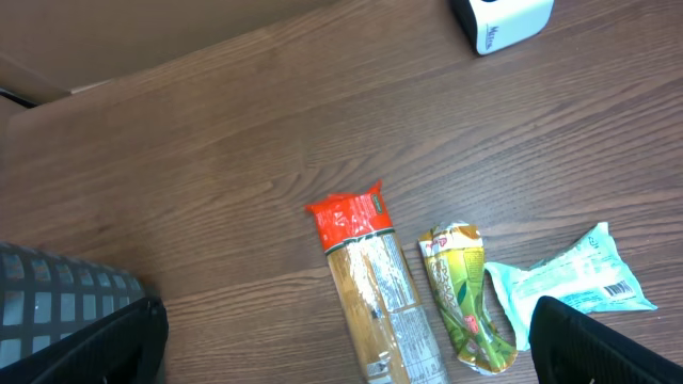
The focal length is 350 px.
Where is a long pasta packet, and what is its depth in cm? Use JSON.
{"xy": [392, 336], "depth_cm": 33.5}
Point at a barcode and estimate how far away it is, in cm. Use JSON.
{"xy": [620, 288], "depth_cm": 31.6}
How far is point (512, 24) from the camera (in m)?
0.400
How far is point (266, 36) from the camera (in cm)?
53.2
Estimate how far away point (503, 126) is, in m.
0.409
